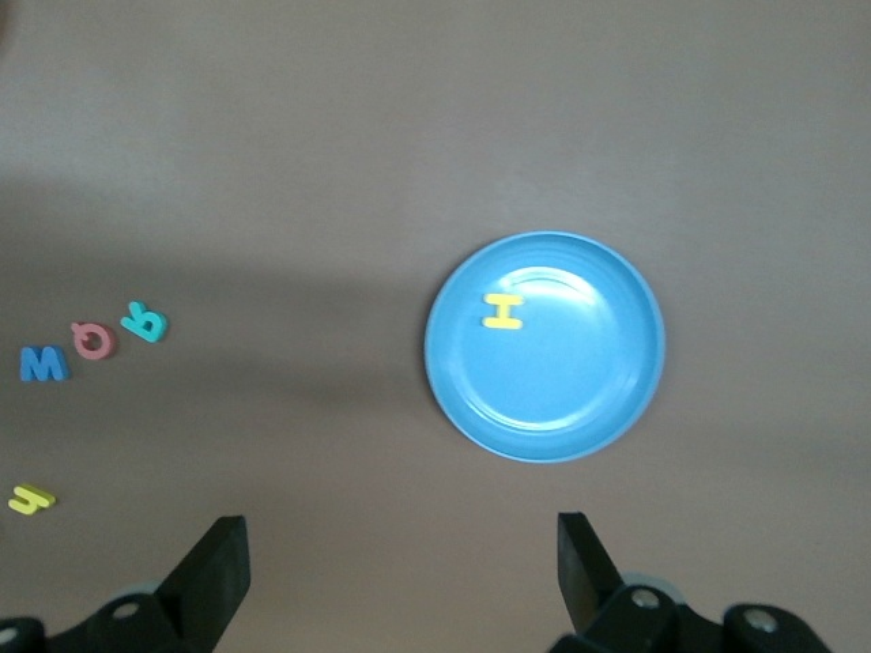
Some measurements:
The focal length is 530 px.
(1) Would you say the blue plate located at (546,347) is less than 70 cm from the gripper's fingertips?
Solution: Yes.
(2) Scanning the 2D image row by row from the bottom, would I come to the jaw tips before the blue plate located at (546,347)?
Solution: Yes.
